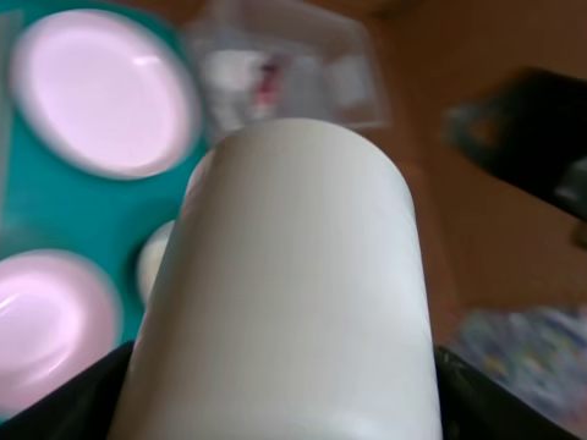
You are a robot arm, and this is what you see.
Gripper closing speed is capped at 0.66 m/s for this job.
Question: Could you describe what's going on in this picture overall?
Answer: A large, pale, rounded object fills the middle of the view, close to the camera. Behind it are pinkish-white round dishes on a teal surface and a clear plastic container with a few items inside. The right side shows a brown surface with a dark object and a patterned, multicoloured patch.

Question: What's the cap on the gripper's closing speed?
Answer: 0.66 m/s

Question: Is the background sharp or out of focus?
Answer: Out of focus

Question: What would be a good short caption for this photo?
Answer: Pale rounded object above a teal surface with dishes

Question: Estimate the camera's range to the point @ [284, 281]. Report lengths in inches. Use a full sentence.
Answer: From the viewpoint of this photo, the point @ [284, 281] is 3.0 in away.

